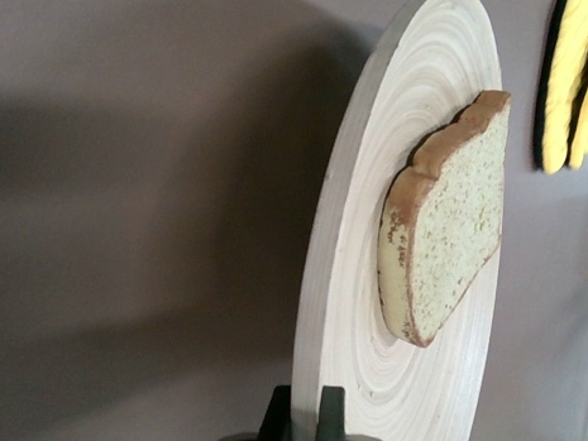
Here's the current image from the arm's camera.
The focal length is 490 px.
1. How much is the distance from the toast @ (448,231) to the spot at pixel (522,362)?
48.4 cm.
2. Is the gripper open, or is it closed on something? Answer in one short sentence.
The gripper is closed on the rim of the plate.
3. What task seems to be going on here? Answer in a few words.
Moving or tilting a plate of bread
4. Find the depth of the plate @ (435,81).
24.7 cm.
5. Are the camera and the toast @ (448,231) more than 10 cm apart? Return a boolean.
True
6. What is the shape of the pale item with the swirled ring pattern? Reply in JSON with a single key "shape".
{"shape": "round"}
